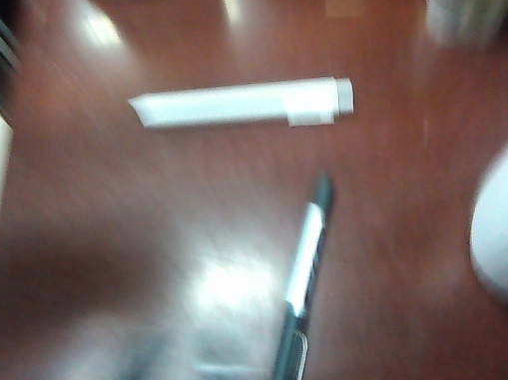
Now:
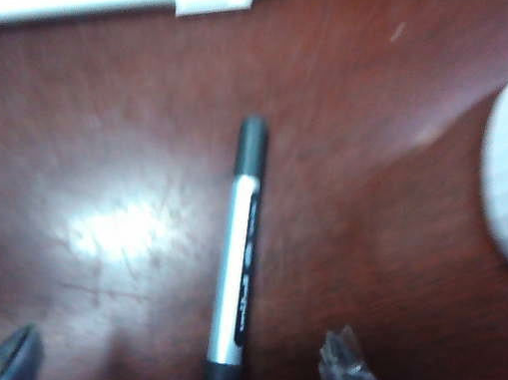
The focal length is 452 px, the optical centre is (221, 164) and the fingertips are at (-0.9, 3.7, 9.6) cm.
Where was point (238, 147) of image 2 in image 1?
[314, 187]
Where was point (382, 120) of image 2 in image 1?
[411, 189]
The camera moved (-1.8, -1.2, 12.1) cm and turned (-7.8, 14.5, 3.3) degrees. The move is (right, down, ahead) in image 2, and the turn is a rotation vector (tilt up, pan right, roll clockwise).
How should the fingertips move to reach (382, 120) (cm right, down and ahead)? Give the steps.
Match in image 1: (411, 189)
Lens distortion: small
Without the rotation = (411, 189) rotated by (7.8, -14.5, -3.3) degrees = (287, 120)
Parallax in x = 287 - 382 = -95 px
Pixels from centre = 287 - 221 = 66 px
Depth = (focal length * move right - pixels from centre * move ahead) / parallax = (452 * (-1.8) - 66 * 12.1) / (-95) = (-813.6 - 798.6) / (-95) = -1612.2 / (-95) = 17.0 cm
Right of the camera = (x - centre x) * depth / focal length = (382 - 221) * 17.0 / 452 = 6.1 cm
Down from the camera = (y - centre y) * depth / focal length = (120 - 164) * 17.0 / 452 = -1.7 cm
From the fingertips = (right, down, depth) - fingertips = (6.1, -1.7, 17.0) - (-0.9, 3.7, 9.6) = (7.0, -5.4, 7.4) cm
Between the fingers? no
